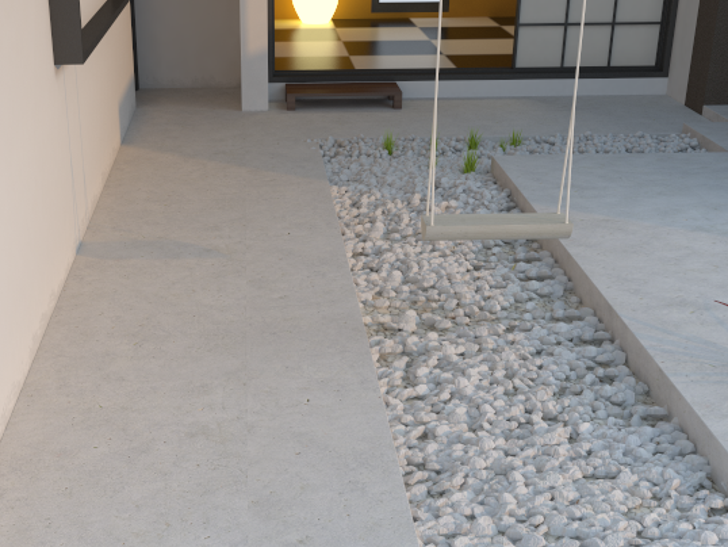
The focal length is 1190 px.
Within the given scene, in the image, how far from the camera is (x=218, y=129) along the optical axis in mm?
7001

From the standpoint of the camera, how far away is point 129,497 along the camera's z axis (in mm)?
2912

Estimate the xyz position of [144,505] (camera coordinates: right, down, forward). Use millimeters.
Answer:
(-541, 568, 2875)

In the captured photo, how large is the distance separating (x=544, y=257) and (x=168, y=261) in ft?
4.93

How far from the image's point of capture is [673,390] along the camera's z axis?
3.52m

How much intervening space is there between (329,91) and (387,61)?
99 centimetres

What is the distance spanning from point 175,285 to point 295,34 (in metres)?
5.53

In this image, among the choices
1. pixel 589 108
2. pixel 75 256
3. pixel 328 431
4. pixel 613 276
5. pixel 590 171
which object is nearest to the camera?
pixel 328 431

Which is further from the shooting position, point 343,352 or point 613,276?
point 613,276

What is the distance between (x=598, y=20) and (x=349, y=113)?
5.79 feet

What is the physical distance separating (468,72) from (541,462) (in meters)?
5.10

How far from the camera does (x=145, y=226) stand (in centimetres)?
515

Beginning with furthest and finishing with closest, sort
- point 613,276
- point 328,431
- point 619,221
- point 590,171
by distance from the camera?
point 590,171, point 619,221, point 613,276, point 328,431

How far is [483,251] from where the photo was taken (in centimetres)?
507

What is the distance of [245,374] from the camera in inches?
144

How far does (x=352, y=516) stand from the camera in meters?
2.86

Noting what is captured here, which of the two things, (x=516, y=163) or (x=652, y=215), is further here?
(x=516, y=163)

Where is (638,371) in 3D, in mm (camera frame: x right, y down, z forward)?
(859, 312, 3831)

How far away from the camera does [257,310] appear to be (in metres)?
4.20

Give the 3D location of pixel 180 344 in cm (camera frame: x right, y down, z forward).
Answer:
(-60, 23, 389)

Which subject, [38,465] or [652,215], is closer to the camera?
[38,465]

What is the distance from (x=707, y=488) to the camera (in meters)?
3.14

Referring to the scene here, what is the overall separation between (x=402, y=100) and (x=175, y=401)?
15.3 ft
